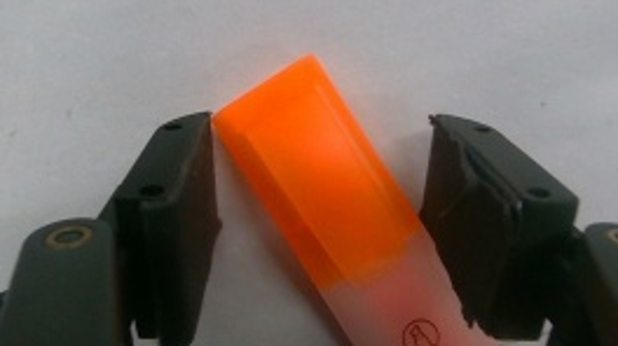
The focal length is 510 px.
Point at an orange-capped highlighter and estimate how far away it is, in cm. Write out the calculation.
Position in the image: (293, 139)
Edge pixels: (344, 327), (441, 266)
Size in the image = √((441 - 344)² + (327 - 266)²) = 115 px
Actual size ≈ 2.2 cm
Depth = focal length × actual size / size in the image = 510 × 2.2 / 115 = 9.8 cm
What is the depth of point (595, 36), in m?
0.106
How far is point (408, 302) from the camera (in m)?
0.094
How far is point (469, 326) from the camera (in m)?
0.094
